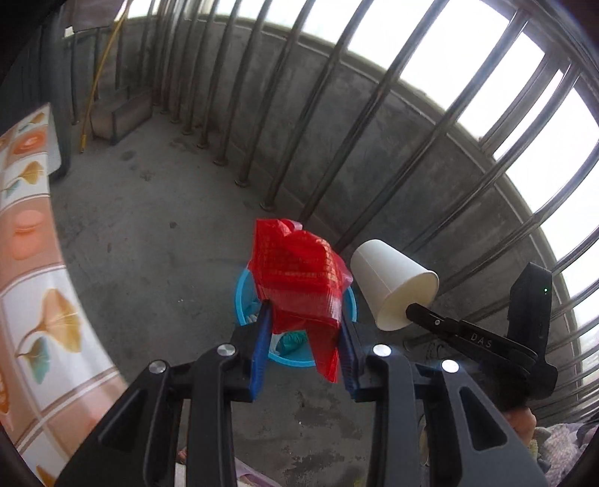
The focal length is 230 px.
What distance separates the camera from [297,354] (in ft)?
1.599

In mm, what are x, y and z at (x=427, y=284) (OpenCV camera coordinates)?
(126, 33, 201)

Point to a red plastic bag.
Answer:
(300, 274)

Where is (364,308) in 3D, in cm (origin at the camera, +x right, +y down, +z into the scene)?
(20.9, 18.6, 70.8)

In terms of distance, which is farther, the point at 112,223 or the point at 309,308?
the point at 112,223

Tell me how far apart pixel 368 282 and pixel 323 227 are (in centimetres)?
61.3

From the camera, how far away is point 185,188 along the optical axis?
70.7 cm

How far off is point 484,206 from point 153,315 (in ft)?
2.938

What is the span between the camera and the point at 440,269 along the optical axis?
62.7 centimetres

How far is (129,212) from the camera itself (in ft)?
1.901

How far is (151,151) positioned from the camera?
0.739 metres

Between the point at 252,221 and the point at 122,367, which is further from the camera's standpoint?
the point at 252,221

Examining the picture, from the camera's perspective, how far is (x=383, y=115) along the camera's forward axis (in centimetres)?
50.4

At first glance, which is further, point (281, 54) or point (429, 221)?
point (429, 221)

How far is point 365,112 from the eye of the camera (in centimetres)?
40.9

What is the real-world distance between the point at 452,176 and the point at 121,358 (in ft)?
3.084

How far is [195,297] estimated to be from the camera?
54.7 cm

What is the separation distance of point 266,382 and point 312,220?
1.844 ft
